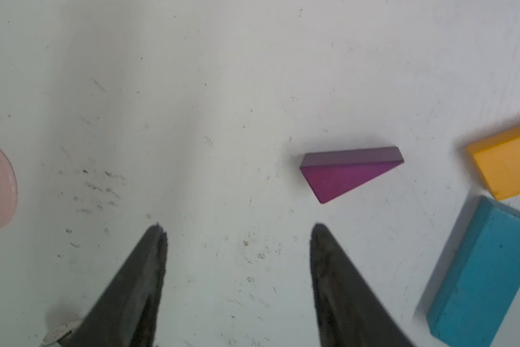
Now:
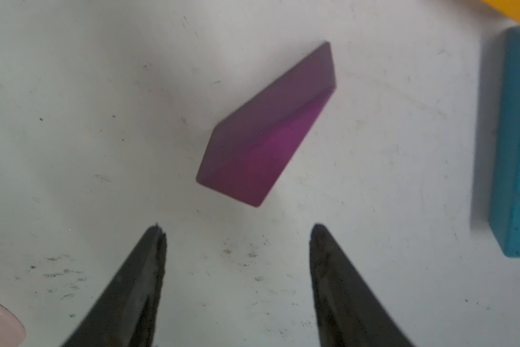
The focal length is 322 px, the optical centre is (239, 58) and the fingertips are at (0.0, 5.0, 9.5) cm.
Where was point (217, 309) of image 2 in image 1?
[196, 291]
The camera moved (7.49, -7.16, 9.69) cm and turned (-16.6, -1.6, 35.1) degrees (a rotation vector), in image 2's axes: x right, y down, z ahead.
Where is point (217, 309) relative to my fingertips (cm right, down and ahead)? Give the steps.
Same point in image 1: (196, 291)
Lens distortion: small
Corrected for the turn = (196, 291) rotated by (16.6, 1.6, -35.1) degrees = (307, 158)
Shift in y = 158 - 309 = -151 px
Pixels from centre = 158 - 58 = 100 px
Depth = (focal length * move down - pixels from centre * move ahead) / shift = (322 * (-7.16) - 100 * 9.69) / (-151) = (-2305.52 - 969) / (-151) = -3274.52 / (-151) = 21.7 cm
Right of the camera ~ -1.4 cm
Down from the camera ~ 15.8 cm
Offset = (right, down, depth) - fingertips = (-1.4, 15.8, 21.7) - (0.0, 5.0, 9.5) = (-1.4, 10.8, 12.2) cm
Would closing now pinch that exact spot? no
